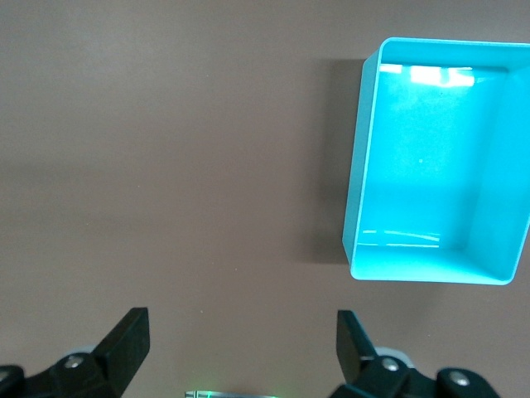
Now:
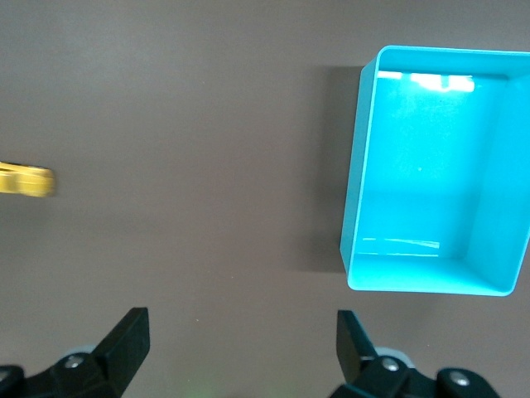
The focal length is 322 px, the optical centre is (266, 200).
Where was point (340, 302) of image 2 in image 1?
[343, 292]
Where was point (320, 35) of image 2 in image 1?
[323, 28]
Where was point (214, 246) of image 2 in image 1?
[218, 239]
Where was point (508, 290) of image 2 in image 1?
[508, 279]
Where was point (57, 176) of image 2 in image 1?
[62, 169]
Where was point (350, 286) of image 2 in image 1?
[353, 276]
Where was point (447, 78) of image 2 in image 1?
[447, 70]
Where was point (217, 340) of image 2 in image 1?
[221, 332]
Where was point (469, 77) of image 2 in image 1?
[469, 69]
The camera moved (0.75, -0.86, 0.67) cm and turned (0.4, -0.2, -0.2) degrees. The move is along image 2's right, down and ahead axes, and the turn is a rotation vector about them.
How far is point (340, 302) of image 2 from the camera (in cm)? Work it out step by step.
Match in image 1: (343, 292)
Lens distortion: small
With the camera's turn undone = (343, 292) rotated by (-0.4, 0.2, 0.2) degrees = (344, 295)
Shift in y = 295 - 302 = -7 px, too small to triangulate
Depth ≈ 57.2 cm
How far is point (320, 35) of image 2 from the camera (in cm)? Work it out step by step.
Match in image 1: (323, 28)
Lens distortion: small
With the camera's turn undone = (323, 28) rotated by (-0.4, 0.2, 0.2) degrees = (325, 31)
Shift in x = 325 - 320 = 5 px, too small to triangulate
Depth ≈ 45.5 cm
